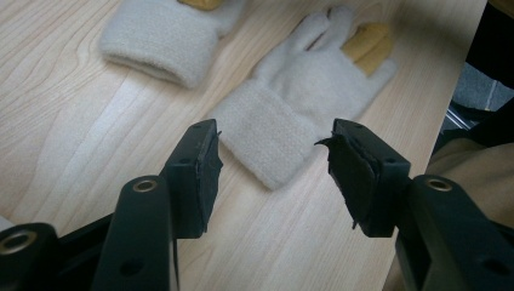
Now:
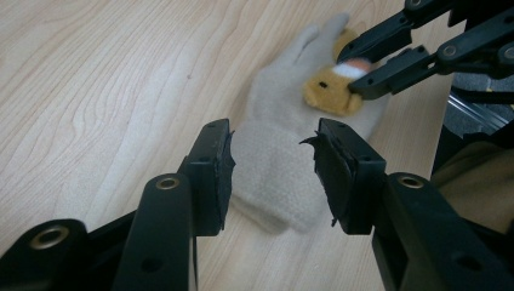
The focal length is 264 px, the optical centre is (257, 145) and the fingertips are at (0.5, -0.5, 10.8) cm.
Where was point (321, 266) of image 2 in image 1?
[313, 228]
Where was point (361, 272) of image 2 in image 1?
[352, 240]
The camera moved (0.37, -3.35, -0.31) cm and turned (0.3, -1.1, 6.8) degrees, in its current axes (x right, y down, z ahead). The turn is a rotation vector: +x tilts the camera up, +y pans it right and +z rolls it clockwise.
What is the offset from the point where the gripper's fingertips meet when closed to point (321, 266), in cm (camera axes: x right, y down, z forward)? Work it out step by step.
In image 1: (313, 228)
Lens distortion: small
Without the rotation = (313, 228) rotated by (-0.3, 1.1, -6.8) degrees = (328, 222)
Disparity in y = 222 - 266 = -44 px
Pixels from centre = 222 - 145 = 77 px
Depth = (focal length * move down - pixels from centre * move ahead) / disparity = (264 * (-3.35) - 77 * (-0.31)) / (-44) = (-884.4 - (-23.87)) / (-44) = -860.53 / (-44) = 19.6 cm
Right of the camera = (x - centre x) * depth / focal length = (321 - 257) * 19.6 / 264 = 4.8 cm
Down from the camera = (y - centre y) * depth / focal length = (266 - 145) * 19.6 / 264 = 9.0 cm
From the fingertips = (right, down, depth) - fingertips = (4.8, 9.0, 19.6) - (0.5, -0.5, 10.8) = (4.3, 9.5, 8.8) cm
If I closed now, would that point be between the fingertips? no
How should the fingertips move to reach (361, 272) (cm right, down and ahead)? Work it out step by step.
In image 1: (352, 240)
Lens distortion: small
Without the rotation = (352, 240) rotated by (-0.3, 1.1, -6.8) degrees = (369, 230)
Disparity in y = 230 - 272 = -42 px
Pixels from centre = 230 - 145 = 85 px
Depth = (focal length * move down - pixels from centre * move ahead) / disparity = (264 * (-3.35) - 85 * (-0.31)) / (-42) = (-884.4 - (-26.35)) / (-42) = -858.05 / (-42) = 20.4 cm
Right of the camera ~ 8.2 cm
Down from the camera ~ 9.9 cm
From the fingertips = (right, down, depth) - fingertips = (8.2, 9.9, 20.4) - (0.5, -0.5, 10.8) = (7.7, 10.4, 9.6) cm
If I closed now, would that point be between the fingertips? no
